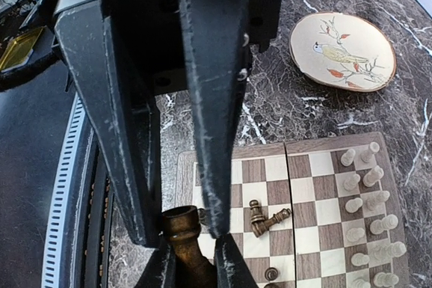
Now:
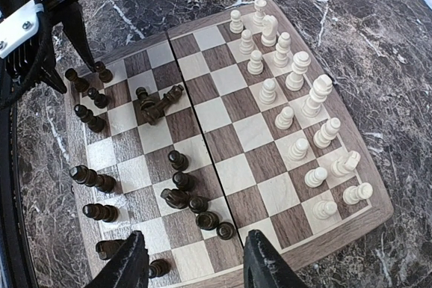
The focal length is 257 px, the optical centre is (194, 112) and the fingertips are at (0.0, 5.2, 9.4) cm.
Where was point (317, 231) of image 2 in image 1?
out of view
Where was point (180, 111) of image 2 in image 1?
[282, 230]
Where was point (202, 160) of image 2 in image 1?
[288, 276]
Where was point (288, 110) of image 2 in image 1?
[364, 251]
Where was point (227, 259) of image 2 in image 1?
out of view
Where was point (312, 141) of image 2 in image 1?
[372, 279]
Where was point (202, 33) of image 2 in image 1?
[317, 157]
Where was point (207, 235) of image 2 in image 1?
out of view
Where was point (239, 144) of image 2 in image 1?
[319, 270]
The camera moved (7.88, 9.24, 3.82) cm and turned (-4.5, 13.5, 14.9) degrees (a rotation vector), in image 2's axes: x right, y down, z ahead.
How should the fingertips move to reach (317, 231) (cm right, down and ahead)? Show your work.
Match in image 1: out of view, so can't triangulate
Depth ≈ 18.4 cm
Right of the camera ≈ 10.3 cm
Down from the camera ≈ 10.0 cm
From the fingertips = (right, down, depth) - fingertips = (10.3, 10.0, 18.4) - (0.0, 5.2, 9.4) = (10.3, 4.8, 9.0) cm
Between the fingers? no
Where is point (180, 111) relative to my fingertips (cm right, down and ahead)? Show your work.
Match in image 1: (282, 230)
Lens distortion: too large to triangulate
Depth ≈ 25.1 cm
Right of the camera = (x - centre x) × depth / focal length = (180 - 194) × 25.1 / 257 = -1.4 cm
Down from the camera = (y - centre y) × depth / focal length = (111 - 112) × 25.1 / 257 = -0.1 cm
From the fingertips = (right, down, depth) - fingertips = (-1.4, -0.1, 25.1) - (0.0, 5.2, 9.4) = (-1.4, -5.3, 15.7) cm
Between the fingers? no
